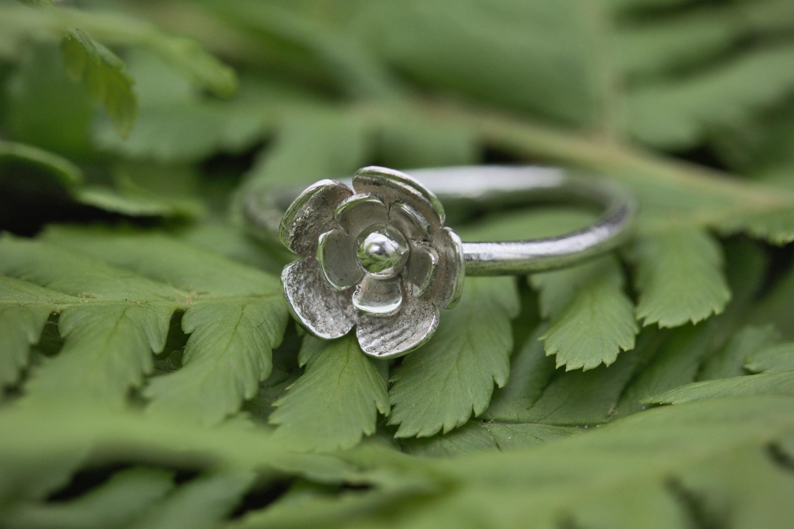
- Is it more than 2cm from the camera to the silver petal at pixel (x=399, y=191)?
- Yes
- Estimate the distance between the camera and the spot at pixel (x=737, y=241). Round it.
- 6cm
- Based on this photo, what's the distance between the silver petal at pixel (x=399, y=191) and the spot at pixel (x=737, y=241)? Round it.
- 3cm
- Give the depth of the flower center bead at pixel (x=382, y=251) relative to the camera. Round it.
- 5cm
- The silver ring at pixel (x=412, y=245) is less than 9cm from camera, true?
- Yes
